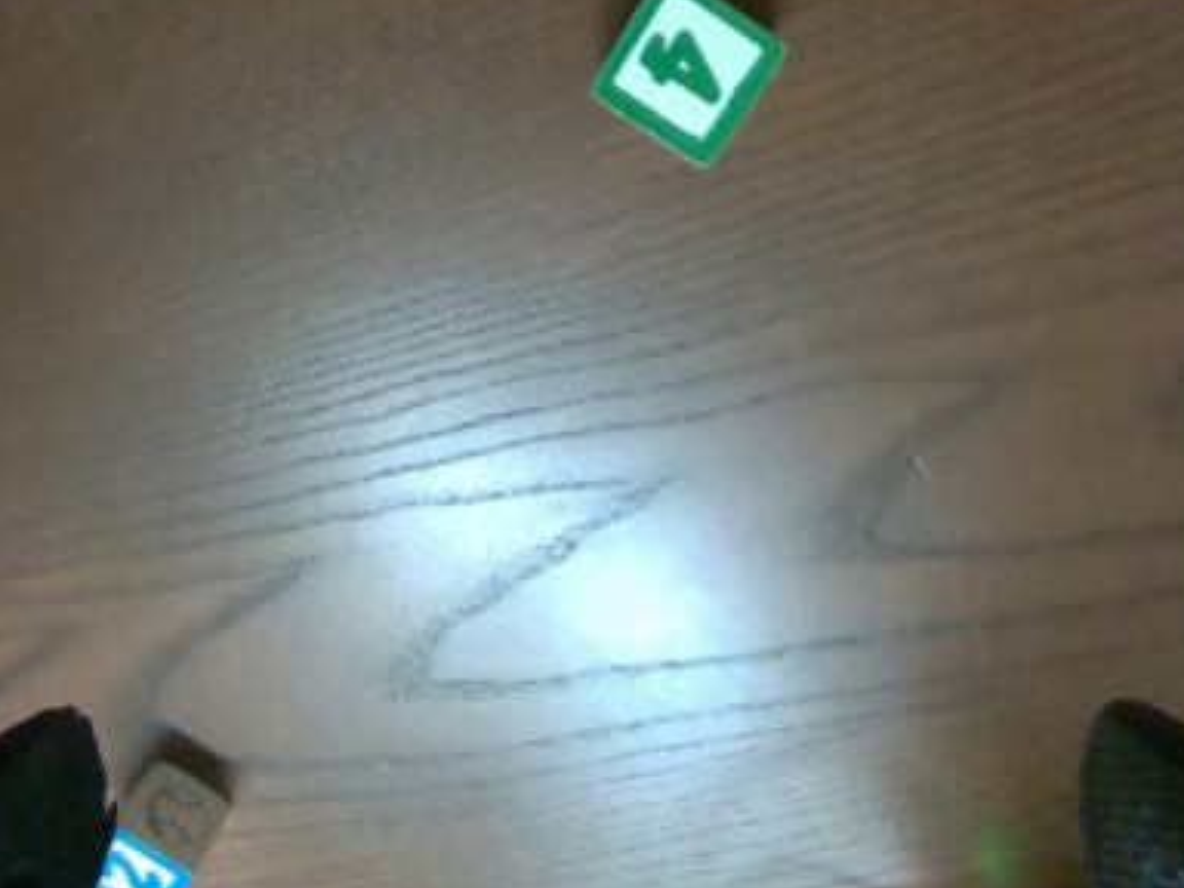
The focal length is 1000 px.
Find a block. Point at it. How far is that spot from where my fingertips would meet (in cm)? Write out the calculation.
Where the fingertips would meet: at (574, 782), depth ≈ 9.5 cm
Block: at (692, 66), depth ≈ 20.2 cm
Forward = object depth - fingertip depth = 20.2 - 9.5 = 10.7 cm
Right of the fingertips ≈ 2.3 cm
Down from the fingertips ≈ -10.5 cm
Distance = √(forward² + right² + down²) = √(10.7² + 2.3² + (-10.5)²) = 15.2 cm
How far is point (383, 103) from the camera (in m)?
0.239
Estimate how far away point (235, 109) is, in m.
0.243
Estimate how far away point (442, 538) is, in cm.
28.6
